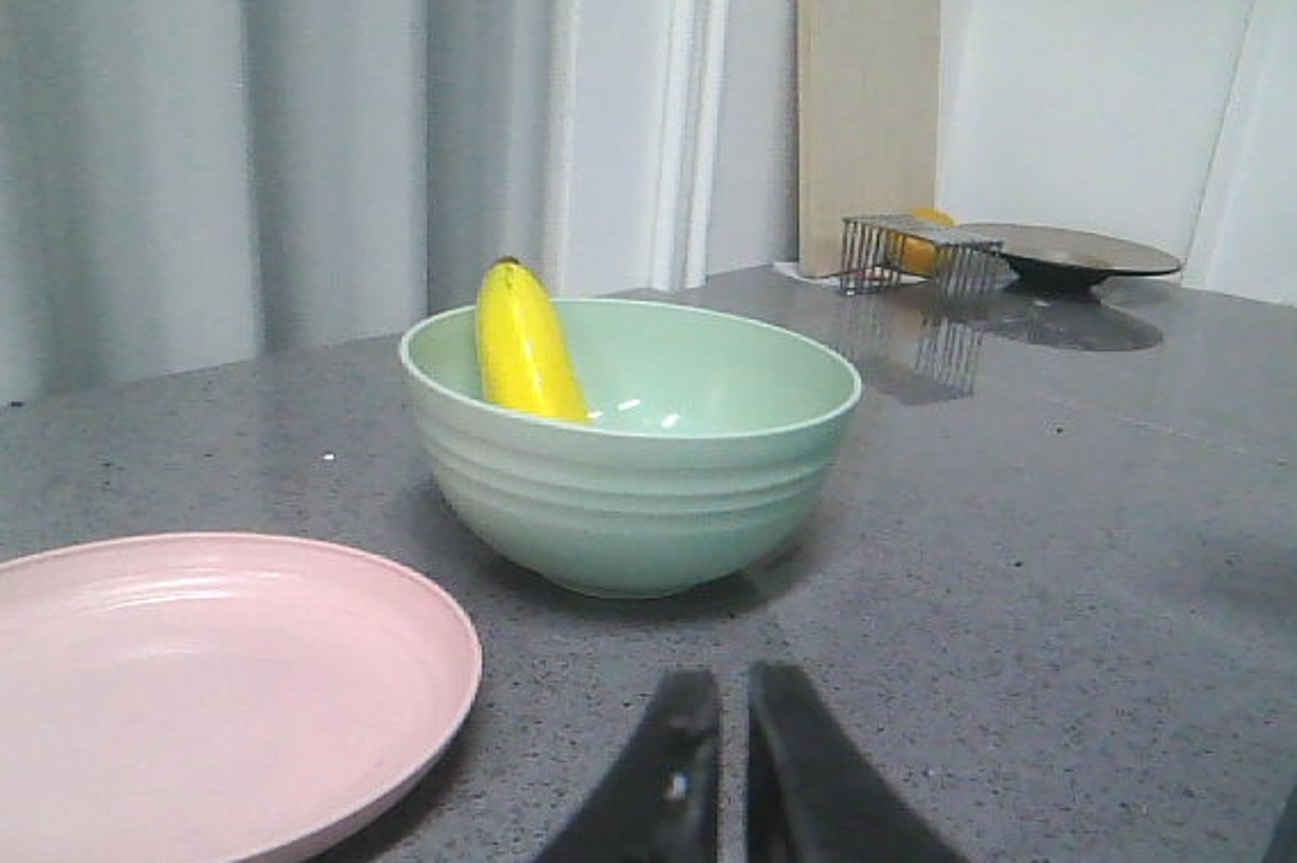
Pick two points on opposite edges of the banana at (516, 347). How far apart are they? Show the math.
Real size ≈ 3.9 cm
Opposite edges: (480, 360), (562, 333)
Size in the image = √((562 - 480)² + (360 - 333)²) = 86 px
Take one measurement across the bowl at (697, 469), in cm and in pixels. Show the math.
Real size ≈ 16.1 cm
Opposite edges: (425, 448), (836, 448)
Size in the image = 836 - 425 = 411 px
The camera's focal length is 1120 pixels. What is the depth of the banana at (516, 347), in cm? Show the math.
Depth = focal length × real size / size in the image = 1120 × 3.9 / 86 = 50.8 cm
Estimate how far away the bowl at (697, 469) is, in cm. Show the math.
Depth = focal length × real size / size in the image = 1120 × 16.1 / 411 = 43.9 cm
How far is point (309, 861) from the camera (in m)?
0.324
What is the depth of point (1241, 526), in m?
0.652
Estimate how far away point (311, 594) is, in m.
0.432
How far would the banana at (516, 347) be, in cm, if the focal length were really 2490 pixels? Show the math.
Depth = focal length × real size / size in the image = 2490 × 3.9 / 86 = 112.9 cm
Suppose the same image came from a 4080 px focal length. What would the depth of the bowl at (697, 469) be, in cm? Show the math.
Depth = focal length × real size / size in the image = 4080 × 16.1 / 411 = 159.8 cm
